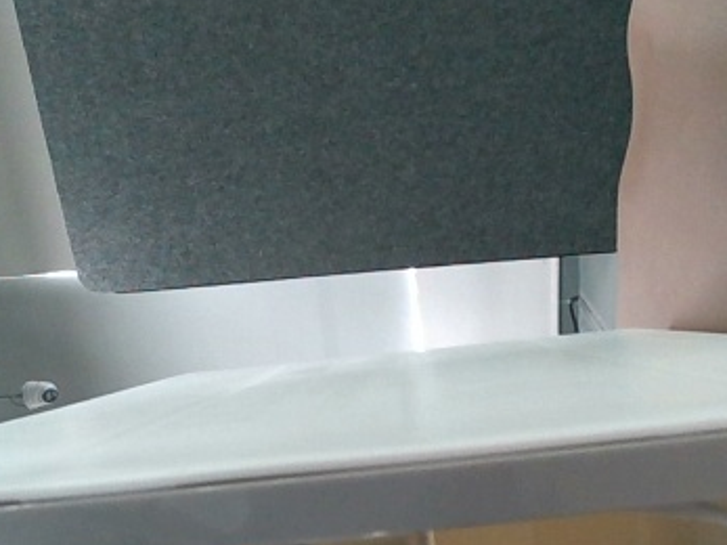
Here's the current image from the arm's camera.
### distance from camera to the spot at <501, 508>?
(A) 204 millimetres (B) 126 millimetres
B

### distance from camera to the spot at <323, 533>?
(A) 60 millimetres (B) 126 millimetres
B

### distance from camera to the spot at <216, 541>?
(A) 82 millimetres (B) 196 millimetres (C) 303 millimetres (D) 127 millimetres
D

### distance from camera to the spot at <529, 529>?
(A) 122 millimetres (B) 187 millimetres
B

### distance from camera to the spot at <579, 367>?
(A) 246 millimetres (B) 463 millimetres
A

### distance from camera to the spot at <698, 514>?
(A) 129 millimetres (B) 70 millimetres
A

